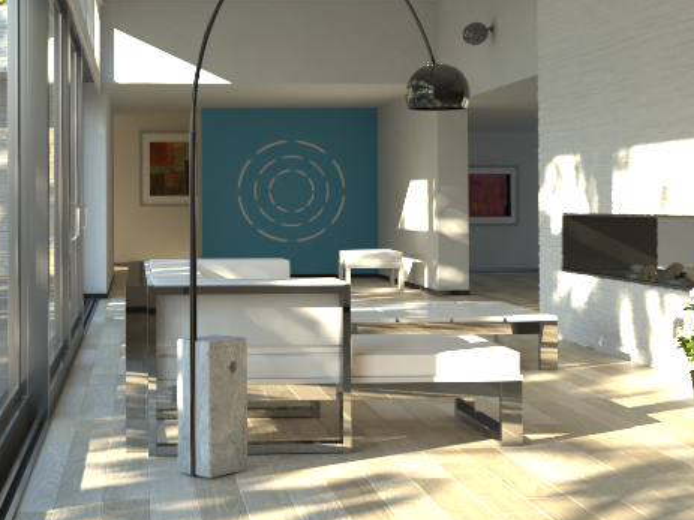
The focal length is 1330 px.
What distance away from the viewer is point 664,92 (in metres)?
7.63

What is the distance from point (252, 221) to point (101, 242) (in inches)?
154

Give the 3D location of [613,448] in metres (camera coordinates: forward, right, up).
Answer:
(5.29, 1.02, -0.72)

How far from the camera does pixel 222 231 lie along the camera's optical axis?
55.8 feet

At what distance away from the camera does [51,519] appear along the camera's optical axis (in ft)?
13.1

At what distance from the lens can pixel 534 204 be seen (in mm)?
18745

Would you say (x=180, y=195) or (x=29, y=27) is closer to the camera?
(x=29, y=27)

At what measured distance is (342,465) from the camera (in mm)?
4901

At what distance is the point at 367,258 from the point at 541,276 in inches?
181

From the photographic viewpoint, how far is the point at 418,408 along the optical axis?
627cm

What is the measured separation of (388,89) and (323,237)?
3.25 metres

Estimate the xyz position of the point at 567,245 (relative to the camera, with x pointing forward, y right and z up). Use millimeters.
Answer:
(9471, 1529, 111)

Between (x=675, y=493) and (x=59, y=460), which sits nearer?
(x=675, y=493)

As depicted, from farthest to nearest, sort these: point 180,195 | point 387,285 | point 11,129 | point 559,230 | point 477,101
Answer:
point 180,195 → point 387,285 → point 477,101 → point 559,230 → point 11,129

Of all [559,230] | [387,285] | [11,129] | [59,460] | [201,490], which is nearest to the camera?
[201,490]

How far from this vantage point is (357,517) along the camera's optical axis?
409 centimetres

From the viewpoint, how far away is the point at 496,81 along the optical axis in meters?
11.6

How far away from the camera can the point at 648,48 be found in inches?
308

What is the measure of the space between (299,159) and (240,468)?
1254cm

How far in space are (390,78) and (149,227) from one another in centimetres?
785

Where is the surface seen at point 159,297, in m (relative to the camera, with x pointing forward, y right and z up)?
(5.07, -0.72, -0.14)

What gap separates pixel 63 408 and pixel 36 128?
4.40 ft

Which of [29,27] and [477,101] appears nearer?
[29,27]
